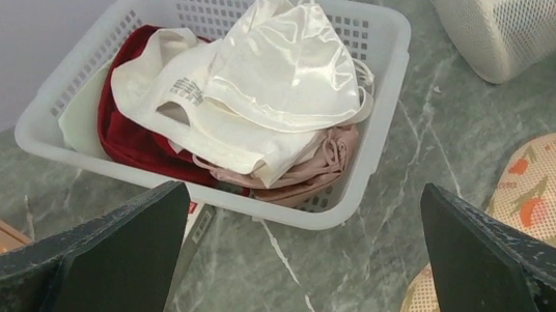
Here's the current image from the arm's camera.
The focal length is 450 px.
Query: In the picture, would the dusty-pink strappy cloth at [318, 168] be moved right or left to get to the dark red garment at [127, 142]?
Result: left
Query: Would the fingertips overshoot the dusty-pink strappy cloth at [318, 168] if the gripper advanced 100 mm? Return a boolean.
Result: false
